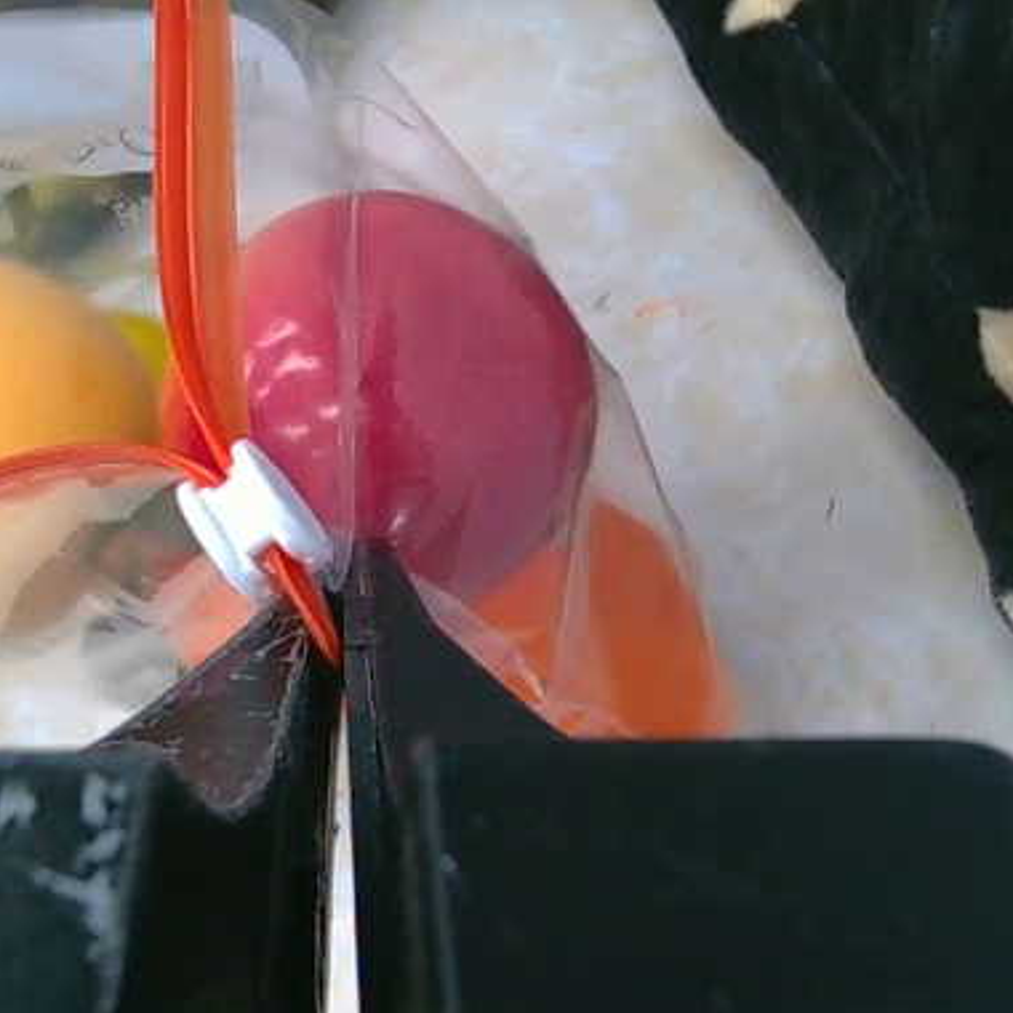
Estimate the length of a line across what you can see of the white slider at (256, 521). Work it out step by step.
Actual size ≈ 1.3 cm
Edge pixels: (208, 555), (297, 493)
Size in the image = √((297 - 208)² + (555 - 493)²) = 108 px
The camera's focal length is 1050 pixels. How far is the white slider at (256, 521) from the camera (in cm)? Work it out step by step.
Distance from the camera = focal length × actual size / size in the image = 1050 × 1.3 / 108 = 12.6 cm
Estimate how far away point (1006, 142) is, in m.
0.243
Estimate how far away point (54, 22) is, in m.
0.190
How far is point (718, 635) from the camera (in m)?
0.312
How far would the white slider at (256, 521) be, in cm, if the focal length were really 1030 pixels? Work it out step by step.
Distance from the camera = focal length × actual size / size in the image = 1030 × 1.3 / 108 = 12.4 cm
